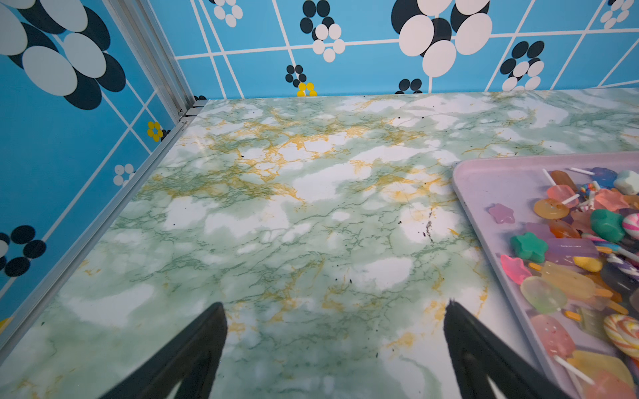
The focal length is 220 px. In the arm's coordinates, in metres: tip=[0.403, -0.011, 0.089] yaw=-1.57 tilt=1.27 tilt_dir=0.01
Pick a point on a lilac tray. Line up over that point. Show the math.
Lilac tray: at (489, 180)
Where the gripper would land: (334, 356)
Error right in the picture ≈ 0.173 m
Error up in the picture ≈ 0.148 m
Picture right, in the arm's axes = (cos(yaw), sin(yaw)) = (cos(-1.57), sin(-1.57)) = (0.001, -1.000)
Picture up, in the arm's axes = (-sin(yaw), cos(yaw)) = (1.000, 0.001)
Move = error right · picture right + error up · picture up = 0.173 · (0.001, -1.000) + 0.148 · (1.000, 0.001) = (0.148, -0.173) m
Goal = tip + move = (0.403, -0.011) + (0.148, -0.173) = (0.551, -0.184) m
Distance to move = √(0.148² + (-0.173)²) = 0.228 m
Lined up before the move (within 0.02 m)? 0.228 ≥ 0.02, so no
